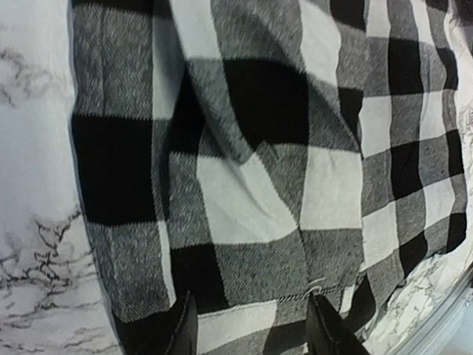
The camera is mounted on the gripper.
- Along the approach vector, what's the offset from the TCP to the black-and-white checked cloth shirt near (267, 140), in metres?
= 0.061
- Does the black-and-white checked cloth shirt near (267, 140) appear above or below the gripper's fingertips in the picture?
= above
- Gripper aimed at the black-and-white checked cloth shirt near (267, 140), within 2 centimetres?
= no
